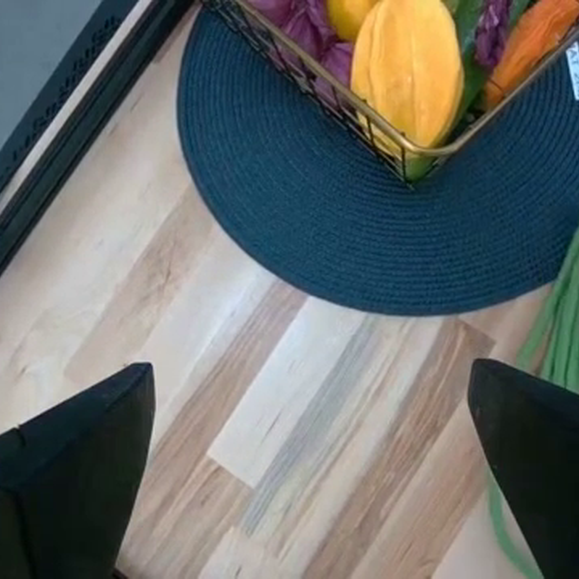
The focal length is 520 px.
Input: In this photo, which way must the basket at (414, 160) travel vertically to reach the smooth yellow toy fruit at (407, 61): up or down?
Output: up
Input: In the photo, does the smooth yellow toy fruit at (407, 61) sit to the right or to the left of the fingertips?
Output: right
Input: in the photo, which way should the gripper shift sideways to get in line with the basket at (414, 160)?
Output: right
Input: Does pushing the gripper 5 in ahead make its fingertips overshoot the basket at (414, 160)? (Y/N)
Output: N
